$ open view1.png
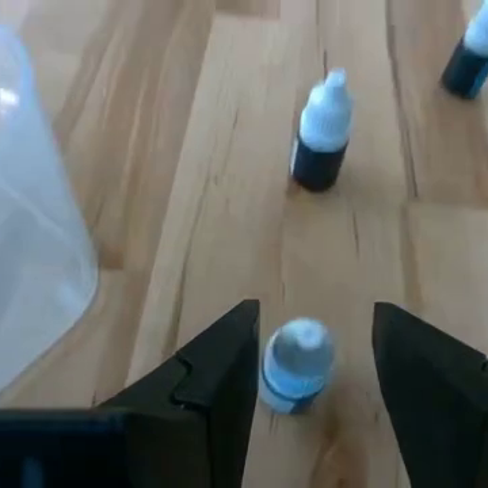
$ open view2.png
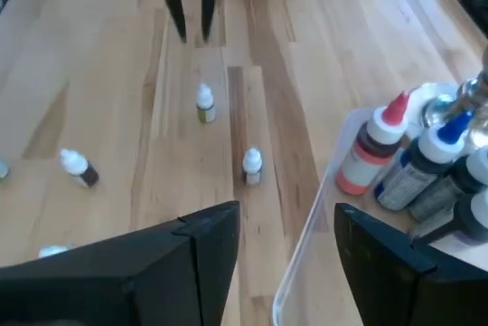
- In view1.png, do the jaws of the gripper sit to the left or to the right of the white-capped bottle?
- left
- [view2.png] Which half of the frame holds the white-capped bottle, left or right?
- left
